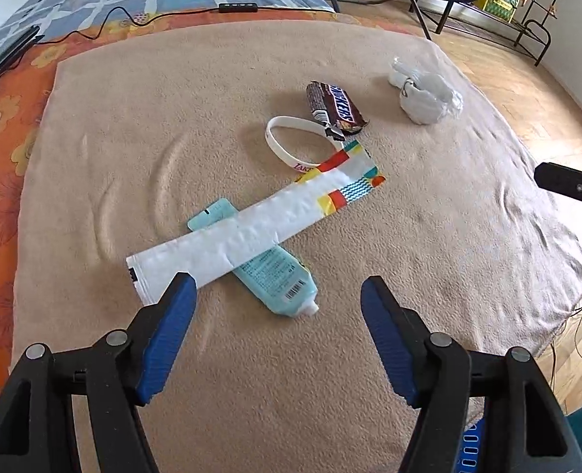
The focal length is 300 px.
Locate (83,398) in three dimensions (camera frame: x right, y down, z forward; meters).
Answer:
(-0.132, 0.113, 0.140)

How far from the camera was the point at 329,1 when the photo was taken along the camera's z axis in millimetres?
1261

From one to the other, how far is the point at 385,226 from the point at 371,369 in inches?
4.52

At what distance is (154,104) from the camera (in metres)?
0.26

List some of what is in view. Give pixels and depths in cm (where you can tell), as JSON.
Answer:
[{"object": "teal tube", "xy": [275, 275], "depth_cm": 19.5}, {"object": "tan blanket", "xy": [226, 381], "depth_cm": 16.9}, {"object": "long white wrapper", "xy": [255, 226], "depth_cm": 19.4}, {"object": "white band", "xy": [299, 138]}, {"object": "crumpled white bag", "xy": [423, 100], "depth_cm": 28.7}]

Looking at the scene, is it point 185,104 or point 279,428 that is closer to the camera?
point 279,428

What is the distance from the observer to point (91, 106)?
24.3cm

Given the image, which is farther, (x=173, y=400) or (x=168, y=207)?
(x=168, y=207)

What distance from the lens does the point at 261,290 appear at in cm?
19.1

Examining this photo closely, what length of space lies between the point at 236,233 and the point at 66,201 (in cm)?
15.4

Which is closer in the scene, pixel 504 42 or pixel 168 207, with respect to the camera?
pixel 168 207

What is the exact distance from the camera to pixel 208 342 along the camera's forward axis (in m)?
0.18

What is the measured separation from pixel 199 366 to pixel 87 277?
0.10 metres

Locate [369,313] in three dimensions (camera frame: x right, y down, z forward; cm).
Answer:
(2.9, 2.8, 10.4)

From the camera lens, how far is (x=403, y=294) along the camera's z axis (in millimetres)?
215

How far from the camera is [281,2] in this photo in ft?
1.60

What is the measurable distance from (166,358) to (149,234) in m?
0.14

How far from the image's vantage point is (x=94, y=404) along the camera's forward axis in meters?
0.05
